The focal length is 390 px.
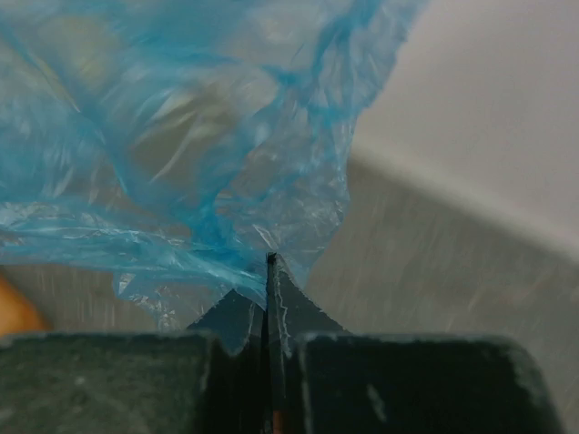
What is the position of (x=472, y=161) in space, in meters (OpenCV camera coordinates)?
(0.262, -0.080, 0.577)

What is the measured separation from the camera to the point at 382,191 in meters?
0.594

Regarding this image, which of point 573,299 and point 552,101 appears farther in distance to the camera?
point 573,299

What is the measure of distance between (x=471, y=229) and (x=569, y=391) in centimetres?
22.3

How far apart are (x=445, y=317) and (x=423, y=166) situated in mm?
244

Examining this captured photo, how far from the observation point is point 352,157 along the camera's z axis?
63.4cm

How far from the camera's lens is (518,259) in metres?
0.552

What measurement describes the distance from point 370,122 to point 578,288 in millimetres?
362

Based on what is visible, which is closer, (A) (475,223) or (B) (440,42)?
(B) (440,42)

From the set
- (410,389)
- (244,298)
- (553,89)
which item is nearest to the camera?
(410,389)

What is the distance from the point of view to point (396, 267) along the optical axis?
1.669 feet

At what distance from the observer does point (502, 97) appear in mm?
507

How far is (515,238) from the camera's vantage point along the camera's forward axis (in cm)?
57.7

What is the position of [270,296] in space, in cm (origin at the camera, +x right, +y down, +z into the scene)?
(-0.5, 2.0, 10.0)

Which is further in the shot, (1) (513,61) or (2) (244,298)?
(1) (513,61)

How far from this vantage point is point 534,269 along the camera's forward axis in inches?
21.49

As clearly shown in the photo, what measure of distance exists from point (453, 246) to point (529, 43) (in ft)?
0.850

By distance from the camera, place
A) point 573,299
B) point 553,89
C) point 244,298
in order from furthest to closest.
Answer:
point 573,299
point 553,89
point 244,298

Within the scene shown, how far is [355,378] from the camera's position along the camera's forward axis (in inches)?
1.24

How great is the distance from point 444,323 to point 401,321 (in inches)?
2.11

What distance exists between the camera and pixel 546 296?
1.707ft

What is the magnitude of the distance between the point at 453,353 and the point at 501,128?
1.896 feet

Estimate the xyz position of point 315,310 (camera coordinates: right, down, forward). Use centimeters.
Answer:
(0.6, 2.2, 9.2)
